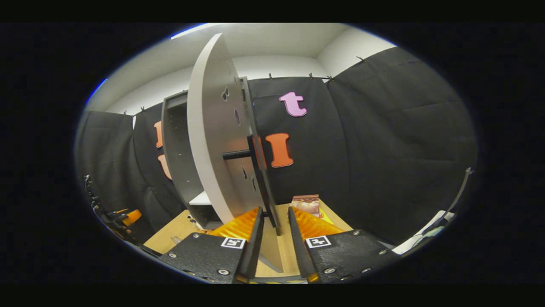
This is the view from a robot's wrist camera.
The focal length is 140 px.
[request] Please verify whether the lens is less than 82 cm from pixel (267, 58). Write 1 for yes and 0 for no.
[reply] 0
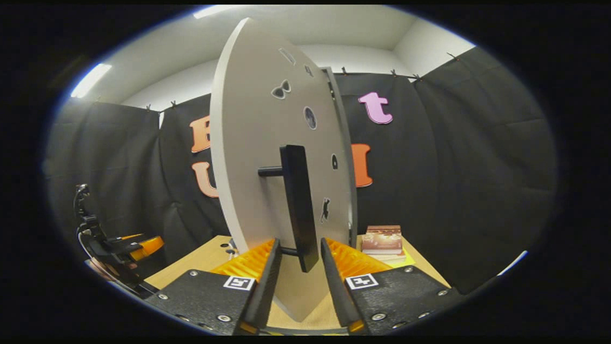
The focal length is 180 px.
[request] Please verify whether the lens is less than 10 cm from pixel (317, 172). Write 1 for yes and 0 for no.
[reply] 0
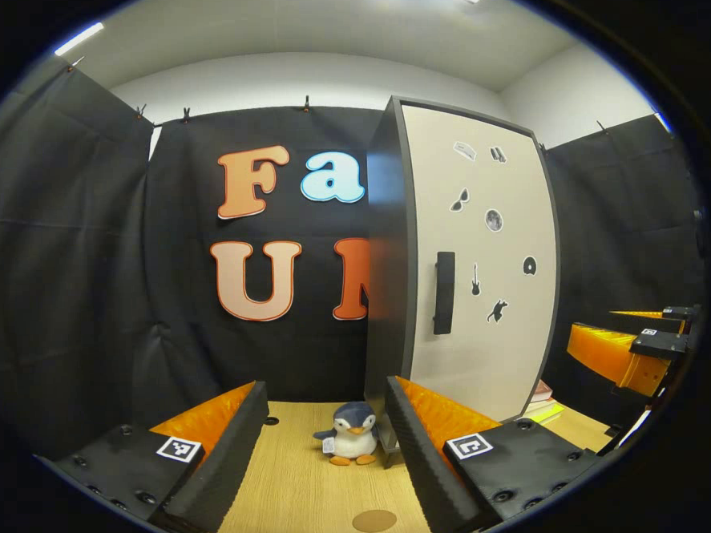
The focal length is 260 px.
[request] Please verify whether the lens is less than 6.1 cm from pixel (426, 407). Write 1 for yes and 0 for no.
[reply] 0
